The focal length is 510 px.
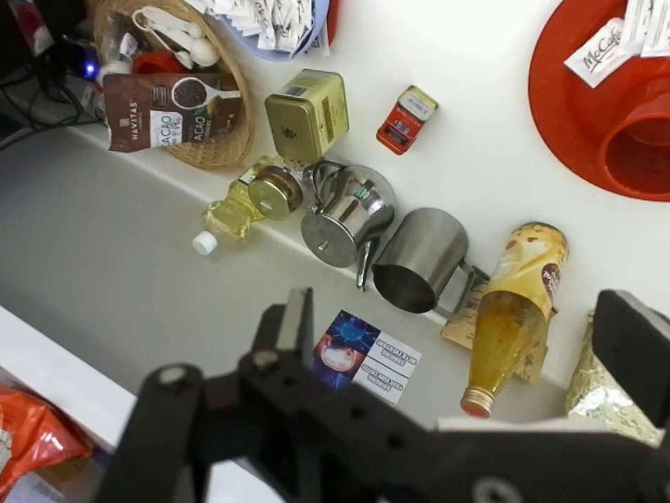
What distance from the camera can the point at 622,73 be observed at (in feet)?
1.670

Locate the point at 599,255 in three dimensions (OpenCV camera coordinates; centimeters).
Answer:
(34.6, 0.5, 65.8)

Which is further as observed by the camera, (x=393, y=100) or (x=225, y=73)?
(x=225, y=73)

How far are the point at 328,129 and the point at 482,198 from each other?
0.231 m

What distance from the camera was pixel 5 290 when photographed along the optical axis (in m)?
0.751

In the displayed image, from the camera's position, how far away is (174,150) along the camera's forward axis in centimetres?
88.4

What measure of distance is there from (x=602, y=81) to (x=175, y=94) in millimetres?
561

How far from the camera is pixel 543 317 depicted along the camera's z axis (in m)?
0.597

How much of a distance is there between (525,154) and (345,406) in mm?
597

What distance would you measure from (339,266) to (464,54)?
1.056 ft

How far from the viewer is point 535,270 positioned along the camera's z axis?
0.612 metres

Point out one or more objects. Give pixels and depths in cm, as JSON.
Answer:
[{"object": "bottom shelf", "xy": [12, 345], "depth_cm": 45.4}, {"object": "yellow bottle", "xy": [511, 315], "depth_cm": 58.6}, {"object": "grey metal pitcher", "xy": [426, 244], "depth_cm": 69.8}, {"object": "white worktop", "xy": [483, 161], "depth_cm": 66.0}, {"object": "red mug", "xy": [660, 149], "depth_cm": 52.4}, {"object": "round red plate", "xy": [559, 132], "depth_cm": 57.3}]

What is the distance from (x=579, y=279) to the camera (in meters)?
0.699

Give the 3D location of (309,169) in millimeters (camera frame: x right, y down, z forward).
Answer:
(-35, -115, 721)

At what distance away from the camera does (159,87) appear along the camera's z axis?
29.03 inches

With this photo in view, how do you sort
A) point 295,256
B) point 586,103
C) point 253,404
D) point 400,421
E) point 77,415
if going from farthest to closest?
1. point 295,256
2. point 586,103
3. point 77,415
4. point 253,404
5. point 400,421

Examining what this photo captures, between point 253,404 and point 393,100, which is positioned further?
point 393,100

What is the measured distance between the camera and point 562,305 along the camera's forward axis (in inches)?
29.40
